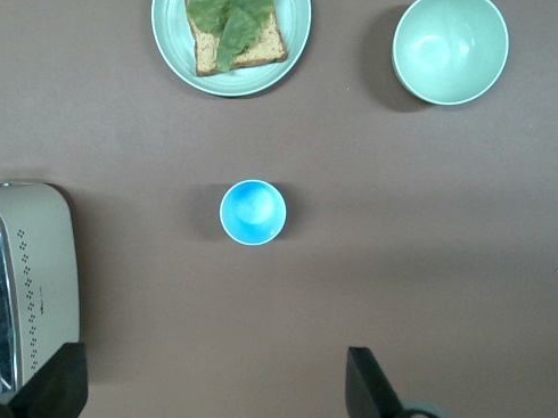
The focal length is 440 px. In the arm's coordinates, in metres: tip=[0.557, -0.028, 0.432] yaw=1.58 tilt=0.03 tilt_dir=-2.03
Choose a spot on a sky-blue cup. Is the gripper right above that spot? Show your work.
Sky-blue cup: pixel (253, 211)
Spot straight below the gripper: (244, 229)
Gap right in the image ≈ 0.011 m
Gap up in the image ≈ 0.020 m
Image right, in the arm's axes = (cos(yaw), sin(yaw)) = (cos(1.58), sin(1.58)) = (-0.009, 1.000)
Image up, in the arm's axes = (-sin(yaw), cos(yaw)) = (-1.000, -0.009)
Move = gap right × image right + gap up × image up = 0.011 × (-0.009, 1.000) + 0.020 × (-1.000, -0.009) = (-0.020, 0.011) m
Goal = tip + move = (0.557, -0.028) + (-0.020, 0.011) = (0.537, -0.017) m
Distance to move = √((-0.020)² + 0.011²) = 0.023 m
Lined up (within 0.02 m)? 0.023 ≥ 0.02, so no
